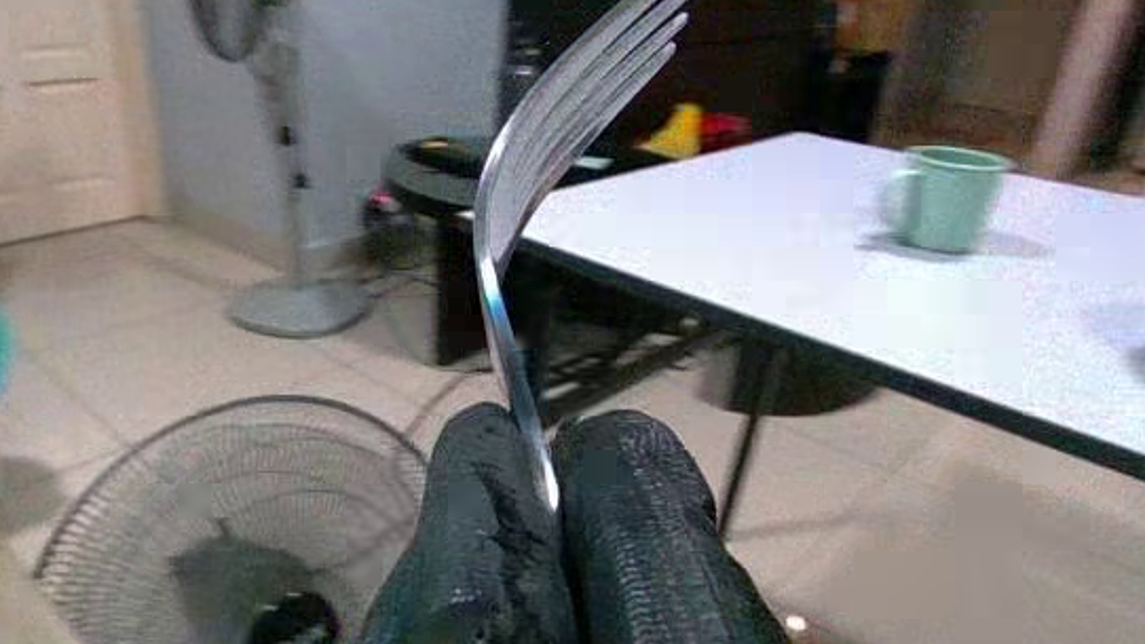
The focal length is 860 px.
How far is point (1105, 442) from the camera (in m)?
0.432
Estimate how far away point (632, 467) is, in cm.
8.0
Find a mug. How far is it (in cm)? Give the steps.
Position in the image: (939, 197)
Edges: (917, 246), (962, 148)
Size in the image = sqrt((962 - 917)^2 + (246 - 148)^2) = 108 px
True size: about 9.0 cm
Depth = focal length * true size / size in the image = 860 * 9.0 / 108 = 71.7 cm
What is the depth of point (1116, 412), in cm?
45.8
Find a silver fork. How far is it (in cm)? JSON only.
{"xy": [624, 49], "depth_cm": 12.0}
